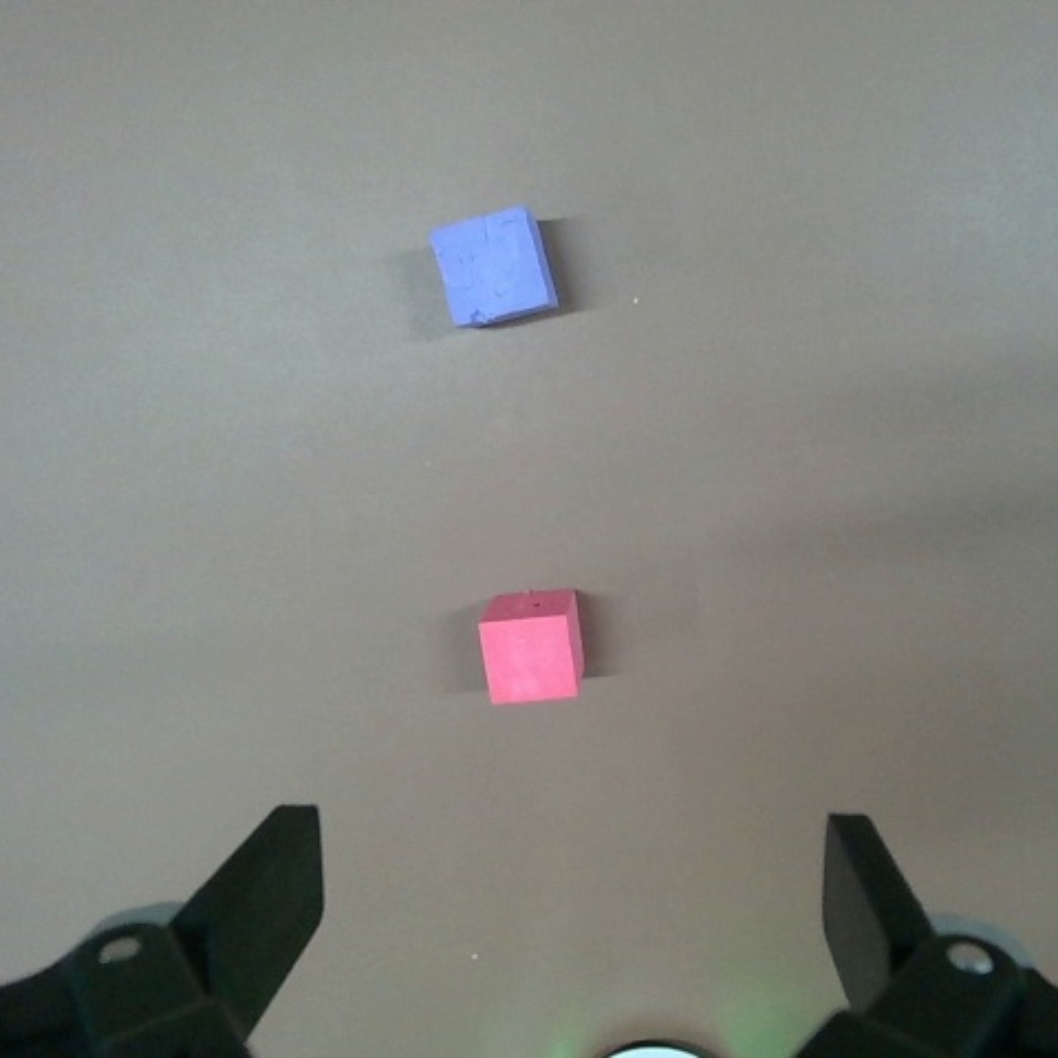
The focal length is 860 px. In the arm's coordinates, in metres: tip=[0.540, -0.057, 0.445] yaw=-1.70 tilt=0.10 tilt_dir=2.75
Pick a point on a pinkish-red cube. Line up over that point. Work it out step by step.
Pinkish-red cube: pixel (530, 638)
Going straight down, the gripper lands at: (631, 508)
Error right in the image ~ -0.067 m
Error up in the image ~ -0.078 m
Image right, in the arm's axes = (cos(yaw), sin(yaw)) = (cos(-1.70), sin(-1.70)) = (-0.129, -0.992)
Image up, in the arm's axes = (-sin(yaw), cos(yaw)) = (0.992, -0.129)
Move = error right * image right + error up * image up = -0.067 * (-0.129, -0.992) + (-0.078) * (0.992, -0.129) = (-0.069, 0.077) m
New position = tip + move = (0.540, -0.057) + (-0.069, 0.077) = (0.471, 0.020) m
Length of the move = sqrt((-0.069)**2 + 0.077**2) = 0.103 m
Lined up already (within 0.02 m)? 0.103 >= 0.02, so no
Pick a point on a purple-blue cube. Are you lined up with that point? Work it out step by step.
Purple-blue cube: pixel (492, 254)
Going straight down, the gripper lands at: (631, 508)
Error right in the image ~ -0.080 m
Error up in the image ~ 0.166 m
Image right, in the arm's axes = (cos(yaw), sin(yaw)) = (cos(-1.70), sin(-1.70)) = (-0.129, -0.992)
Image up, in the arm's axes = (-sin(yaw), cos(yaw)) = (0.992, -0.129)
Move = error right * image right + error up * image up = -0.080 * (-0.129, -0.992) + 0.166 * (0.992, -0.129) = (0.175, 0.058) m
New position = tip + move = (0.540, -0.057) + (0.175, 0.058) = (0.715, 0.001) m
Length of the move = sqrt(0.175**2 + 0.058**2) = 0.184 m
Lined up (within 0.02 m)? 0.184 >= 0.02, so no
